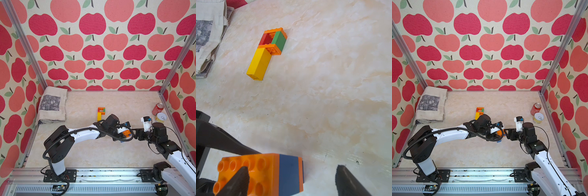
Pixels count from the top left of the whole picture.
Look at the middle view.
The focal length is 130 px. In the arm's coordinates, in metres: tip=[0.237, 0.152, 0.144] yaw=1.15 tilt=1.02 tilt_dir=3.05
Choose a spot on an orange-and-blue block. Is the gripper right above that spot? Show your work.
Orange-and-blue block: at (264, 177)
Where the gripper would land: (332, 174)
Offset right in the picture ~ -0.034 m
Offset up in the picture ~ -0.002 m
Picture right, in the arm's axes = (cos(yaw), sin(yaw)) = (cos(1.15), sin(1.15)) = (0.408, 0.913)
Picture up, in the arm's axes = (-sin(yaw), cos(yaw)) = (-0.913, 0.408)
Move = offset right * picture right + offset up * picture up = -0.034 * (0.408, 0.913) + (-0.002) * (-0.913, 0.408) = (-0.012, -0.032) m
Goal = tip + move = (0.237, 0.152) + (-0.012, -0.032) = (0.225, 0.120) m
Distance to move = sqrt((-0.012)**2 + (-0.032)**2) = 0.034 m
Lined up (within 0.02 m)? 0.034 >= 0.02, so no
